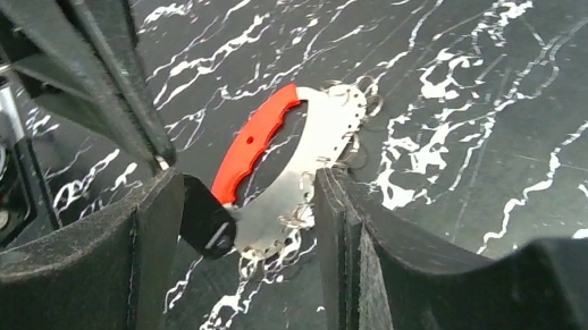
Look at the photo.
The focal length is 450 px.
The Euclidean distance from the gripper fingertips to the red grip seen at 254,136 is 21.4 cm.
